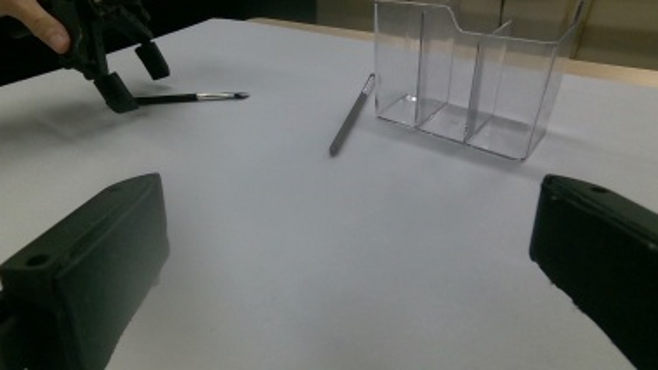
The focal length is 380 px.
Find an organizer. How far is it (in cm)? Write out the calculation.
Location: (474, 44)
Opposite edges: (375, 65), (560, 77)
Span in pixels = √((560 - 375)² + (77 - 65)²) = 185 px
Actual span ≈ 12.9 cm
Depth = focal length · actual span / span in pixels = 380 · 12.9 / 185 = 26.5 cm
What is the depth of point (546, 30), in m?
0.264
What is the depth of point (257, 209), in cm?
25.2
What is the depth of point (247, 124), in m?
0.350
